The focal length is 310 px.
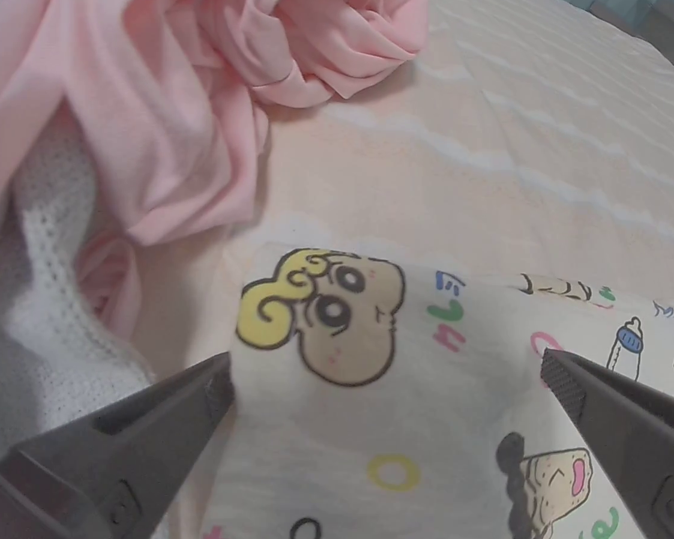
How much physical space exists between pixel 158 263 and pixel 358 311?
70 mm

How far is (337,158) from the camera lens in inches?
5.27

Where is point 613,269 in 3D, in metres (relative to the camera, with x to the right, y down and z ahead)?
(0.152, 0.007, 0.132)

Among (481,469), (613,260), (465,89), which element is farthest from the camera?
(465,89)

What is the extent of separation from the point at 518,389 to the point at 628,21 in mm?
1704

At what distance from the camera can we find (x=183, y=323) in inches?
3.82

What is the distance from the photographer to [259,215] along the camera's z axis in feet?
0.38

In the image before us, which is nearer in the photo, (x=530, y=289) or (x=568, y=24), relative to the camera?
(x=530, y=289)

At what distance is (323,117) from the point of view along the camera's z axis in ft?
0.47

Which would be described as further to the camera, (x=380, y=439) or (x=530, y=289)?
(x=530, y=289)

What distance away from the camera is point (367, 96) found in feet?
0.51

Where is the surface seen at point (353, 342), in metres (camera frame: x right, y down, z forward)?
(0.004, 0.018, 0.076)

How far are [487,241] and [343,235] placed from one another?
0.07 m

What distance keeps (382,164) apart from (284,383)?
0.337 ft

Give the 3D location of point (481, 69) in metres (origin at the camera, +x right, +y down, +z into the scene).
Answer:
(0.113, -0.159, 0.197)

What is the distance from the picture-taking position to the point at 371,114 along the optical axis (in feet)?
0.49

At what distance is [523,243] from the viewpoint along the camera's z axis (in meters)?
0.13

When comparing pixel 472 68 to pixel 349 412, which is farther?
pixel 472 68

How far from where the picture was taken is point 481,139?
0.515ft

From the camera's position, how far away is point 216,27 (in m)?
0.08

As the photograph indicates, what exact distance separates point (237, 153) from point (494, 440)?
0.12 metres

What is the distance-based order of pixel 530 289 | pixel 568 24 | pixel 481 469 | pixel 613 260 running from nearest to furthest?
pixel 481 469
pixel 530 289
pixel 613 260
pixel 568 24

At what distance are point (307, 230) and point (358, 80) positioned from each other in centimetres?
8.5
